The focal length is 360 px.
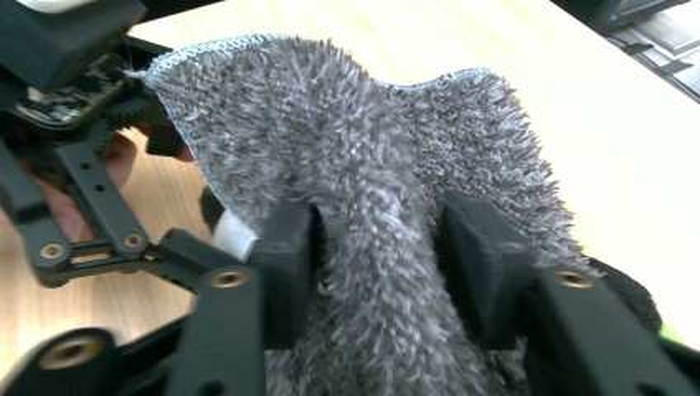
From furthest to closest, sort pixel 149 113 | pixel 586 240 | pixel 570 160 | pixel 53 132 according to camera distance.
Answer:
pixel 570 160, pixel 586 240, pixel 149 113, pixel 53 132

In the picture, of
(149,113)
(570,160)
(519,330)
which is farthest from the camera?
(570,160)

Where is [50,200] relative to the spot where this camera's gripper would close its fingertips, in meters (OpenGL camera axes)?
(-0.111, 0.006, -0.009)

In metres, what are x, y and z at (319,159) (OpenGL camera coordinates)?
(-0.008, 0.010, -0.093)

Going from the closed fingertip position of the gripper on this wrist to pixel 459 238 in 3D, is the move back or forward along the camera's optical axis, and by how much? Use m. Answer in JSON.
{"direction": "back", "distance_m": 0.029}

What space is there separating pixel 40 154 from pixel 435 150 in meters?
0.136

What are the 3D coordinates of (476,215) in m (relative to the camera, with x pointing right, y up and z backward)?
(0.030, -0.004, -0.084)

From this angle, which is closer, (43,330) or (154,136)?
(154,136)

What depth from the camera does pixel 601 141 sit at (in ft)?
0.924

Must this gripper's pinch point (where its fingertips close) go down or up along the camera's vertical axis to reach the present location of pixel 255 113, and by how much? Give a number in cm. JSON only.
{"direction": "up", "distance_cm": 3.0}

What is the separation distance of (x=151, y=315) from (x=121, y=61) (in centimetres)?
14.4

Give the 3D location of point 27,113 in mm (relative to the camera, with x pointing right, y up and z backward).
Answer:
(-107, 28, -119)

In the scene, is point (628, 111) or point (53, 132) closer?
point (53, 132)

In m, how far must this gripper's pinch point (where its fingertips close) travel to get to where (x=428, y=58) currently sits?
0.269

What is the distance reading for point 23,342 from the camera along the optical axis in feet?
0.675

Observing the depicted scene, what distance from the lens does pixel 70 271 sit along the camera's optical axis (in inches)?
4.51

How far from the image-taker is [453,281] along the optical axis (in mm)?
87

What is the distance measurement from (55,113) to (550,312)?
0.159 meters

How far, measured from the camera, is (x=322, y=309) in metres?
0.081

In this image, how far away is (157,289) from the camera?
22.1 cm

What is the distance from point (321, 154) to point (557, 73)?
12.51 inches

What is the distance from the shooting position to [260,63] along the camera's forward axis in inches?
4.07

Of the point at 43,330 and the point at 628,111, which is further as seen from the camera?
the point at 628,111

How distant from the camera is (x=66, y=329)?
209 mm

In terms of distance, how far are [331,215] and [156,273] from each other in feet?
0.286

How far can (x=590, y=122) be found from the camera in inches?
11.49
